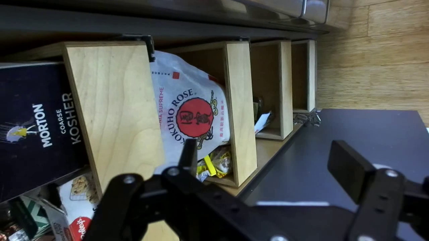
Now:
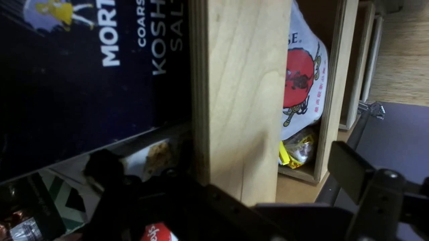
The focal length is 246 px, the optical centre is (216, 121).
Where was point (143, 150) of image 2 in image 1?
[69, 181]
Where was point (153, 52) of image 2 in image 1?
[71, 134]
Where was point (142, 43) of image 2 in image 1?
[63, 132]
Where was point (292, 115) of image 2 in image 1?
[202, 141]
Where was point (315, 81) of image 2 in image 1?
[215, 116]
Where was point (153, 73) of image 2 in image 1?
[73, 143]
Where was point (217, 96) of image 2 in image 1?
[99, 153]
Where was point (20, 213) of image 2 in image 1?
[14, 226]
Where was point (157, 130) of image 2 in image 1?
[81, 169]
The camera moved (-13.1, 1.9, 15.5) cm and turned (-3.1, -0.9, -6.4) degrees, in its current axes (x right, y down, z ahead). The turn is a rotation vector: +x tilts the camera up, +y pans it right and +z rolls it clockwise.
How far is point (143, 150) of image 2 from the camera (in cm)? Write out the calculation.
Match in image 1: (69, 181)
Lens distortion: small
Corrected for the turn = (69, 181) rotated by (3.1, 0.9, 6.4) degrees = (71, 150)
Parallax in x = 71 − 143 = -72 px
Pixels from centre = 71 − 216 = -145 px
Depth = (focal length × move right − pixels from centre × move ahead) / parallax = (246 × (-13.1) − (-145) × 15.5) / (-72) = (-3222.6 − (-2247.5)) / (-72) = -975.1 / (-72) = 13.5 cm
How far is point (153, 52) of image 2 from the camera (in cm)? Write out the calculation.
Match in image 1: (71, 134)
Lens distortion: small
Corrected for the turn = (71, 134) rotated by (3.1, 0.9, 6.4) degrees = (76, 105)
Parallax in x = 76 − 153 = -77 px
Pixels from centre = 76 − 216 = -140 px
Depth = (focal length × move right − pixels from centre × move ahead) / parallax = (246 × (-13.1) − (-140) × 15.5) / (-77) = (-3222.6 − (-2170)) / (-77) = -1052.6 / (-77) = 13.7 cm
